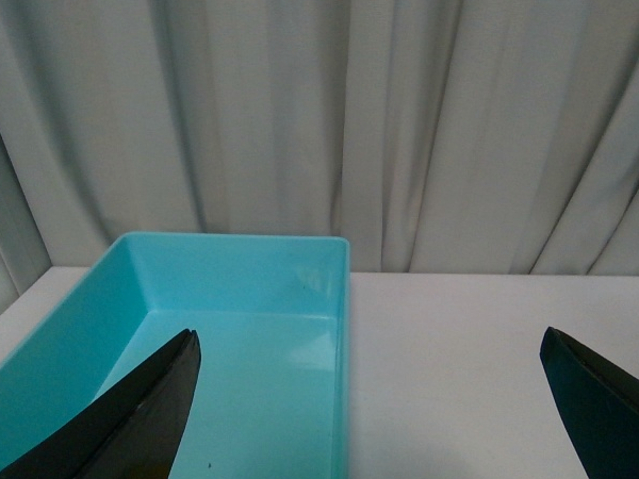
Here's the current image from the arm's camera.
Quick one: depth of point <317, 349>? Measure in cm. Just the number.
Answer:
43.8
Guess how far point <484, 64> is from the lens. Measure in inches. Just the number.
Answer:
15.5
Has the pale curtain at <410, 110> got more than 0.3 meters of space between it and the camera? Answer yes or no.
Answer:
yes
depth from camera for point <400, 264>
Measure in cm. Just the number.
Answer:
55.7
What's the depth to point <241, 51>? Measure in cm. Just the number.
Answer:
39.7
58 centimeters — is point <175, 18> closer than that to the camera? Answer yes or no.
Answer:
yes
